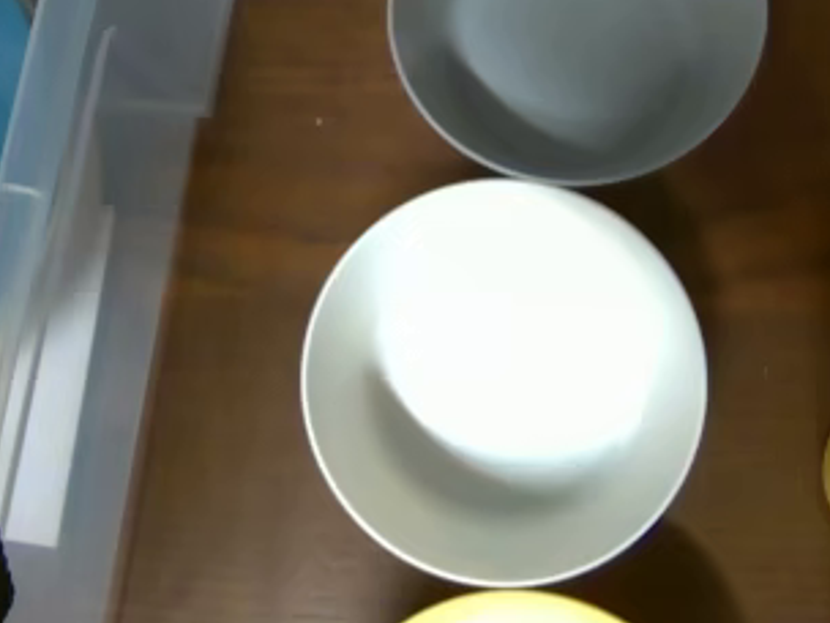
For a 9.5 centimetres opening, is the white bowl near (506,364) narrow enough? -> No.
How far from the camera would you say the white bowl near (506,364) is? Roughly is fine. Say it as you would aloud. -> Thirty centimetres.
